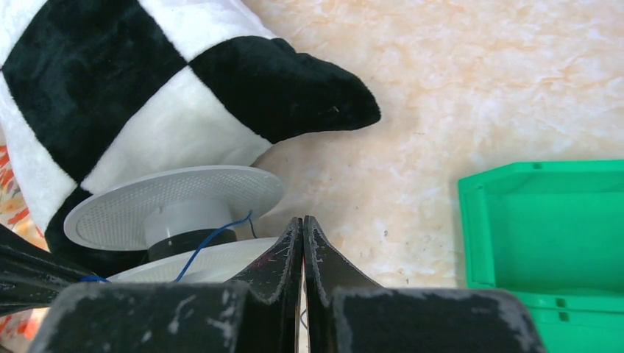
1. How far does the TCP still need to travel forward to reach the level of the white perforated plastic spool at 104,222? Use a full sentence.
The forward distance from the fingertips along the approach axis to the white perforated plastic spool at 104,222 is 0.067 meters.
2. After going 0.06 meters forward, am I still short of the green tray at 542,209? Yes or no?
Yes
3. Looking at the image, how far left or right of the fingertips is the white perforated plastic spool at 104,222? Use a full sentence.
With respect to the gripper tips, the lateral displacement of the white perforated plastic spool at 104,222 is 0.176 meters left.
4. What lateral offset do the fingertips have to make up to be aligned with the green tray? Use a full sentence.
With respect to the gripper tips, the lateral displacement of the green tray is 0.248 meters right.
